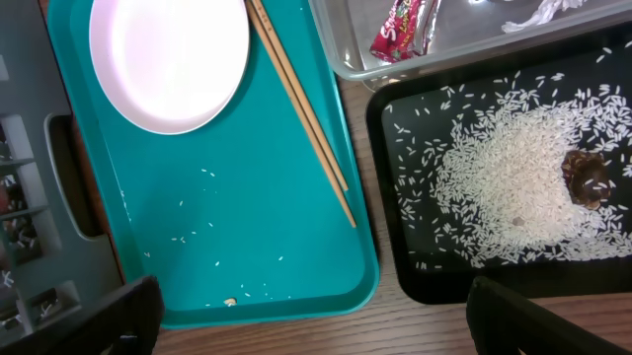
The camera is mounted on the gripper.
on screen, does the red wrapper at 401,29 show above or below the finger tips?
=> Above
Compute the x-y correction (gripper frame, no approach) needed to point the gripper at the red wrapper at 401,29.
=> Right by 71 mm, then up by 73 mm
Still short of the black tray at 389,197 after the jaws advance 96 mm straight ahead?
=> Yep
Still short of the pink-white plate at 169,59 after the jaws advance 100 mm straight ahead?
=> Yep
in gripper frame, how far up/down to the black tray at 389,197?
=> Down by 71 mm
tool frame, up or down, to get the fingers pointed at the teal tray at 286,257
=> Down
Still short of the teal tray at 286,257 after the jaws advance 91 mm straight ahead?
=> Yep
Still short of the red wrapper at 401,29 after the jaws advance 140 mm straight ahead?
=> Yep
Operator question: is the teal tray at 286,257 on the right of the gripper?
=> Nope
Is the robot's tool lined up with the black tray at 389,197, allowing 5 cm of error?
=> Nope
